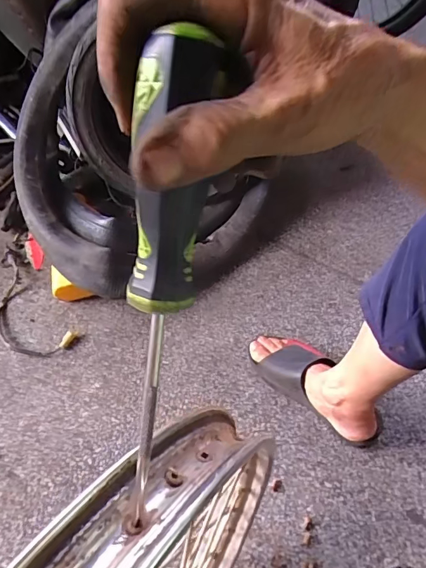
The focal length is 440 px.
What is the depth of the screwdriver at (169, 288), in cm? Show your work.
Edge pixels: (203, 26), (126, 533)
True size parallel to the image plane ≈ 20.5 cm
Apparent size = sqrt((203 - 126)^2 + (533 - 26)^2) = 513 px
Distance from the camera = focal length * true size / apparent size = 440 * 20.5 / 513 = 17.6 cm
